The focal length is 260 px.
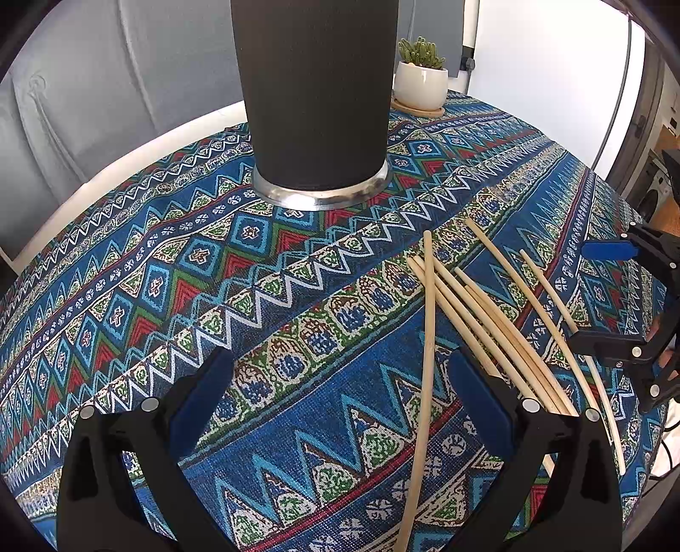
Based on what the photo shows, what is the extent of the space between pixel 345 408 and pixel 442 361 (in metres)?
0.05

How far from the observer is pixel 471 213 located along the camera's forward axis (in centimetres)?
17.6

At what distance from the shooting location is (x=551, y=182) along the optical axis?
22.6cm

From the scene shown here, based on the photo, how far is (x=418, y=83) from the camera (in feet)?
0.88

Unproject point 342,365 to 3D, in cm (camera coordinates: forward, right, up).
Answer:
(11.3, 0.1, -4.0)

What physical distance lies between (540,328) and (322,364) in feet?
0.42

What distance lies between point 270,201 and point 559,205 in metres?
0.29

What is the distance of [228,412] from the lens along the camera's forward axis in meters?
0.10

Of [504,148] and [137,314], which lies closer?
[137,314]

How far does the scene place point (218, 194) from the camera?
191 millimetres

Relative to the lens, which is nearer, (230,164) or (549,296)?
(549,296)

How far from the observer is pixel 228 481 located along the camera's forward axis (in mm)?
79

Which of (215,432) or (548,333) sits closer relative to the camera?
(215,432)

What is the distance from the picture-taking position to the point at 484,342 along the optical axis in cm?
11.6

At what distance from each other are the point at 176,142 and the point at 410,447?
469mm

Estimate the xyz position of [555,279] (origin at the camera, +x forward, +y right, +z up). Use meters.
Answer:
(0.141, 0.156, -0.002)

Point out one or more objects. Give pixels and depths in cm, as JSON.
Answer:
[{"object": "white pot", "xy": [421, 87], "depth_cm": 27.3}, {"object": "patterned tablecloth", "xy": [298, 297], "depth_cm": 13.4}, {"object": "tall black cup", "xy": [315, 94], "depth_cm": 11.8}]

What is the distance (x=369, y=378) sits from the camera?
11.0 cm
